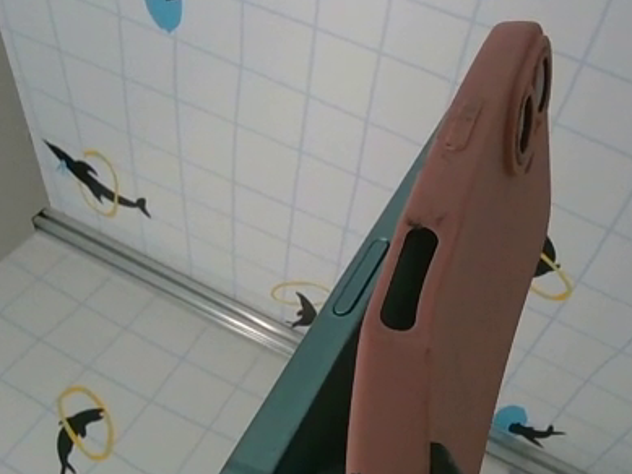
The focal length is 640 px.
Q1. Okay, the spot at pixel [31, 185] versus the phone case seen at [476, 232]: which one's closer to the camera?
A1. the phone case seen at [476, 232]

Q2. Taking the spot at pixel [603, 226] as the closer one, how much farther is the spot at pixel [186, 414] in inches?
A2. 11.9 inches

Q3. The spot at pixel [520, 124] or the spot at pixel [4, 421]: which one is nearer the camera?
A3. the spot at pixel [520, 124]

Q4. Determine whether the spot at pixel [140, 205] is positioned at a distance of less than 17 inches from the camera. Yes or no?
A4. no

Q5. Has the spot at pixel [130, 124] got more than 13 inches of space between it and the camera? Yes or no?
A5. yes

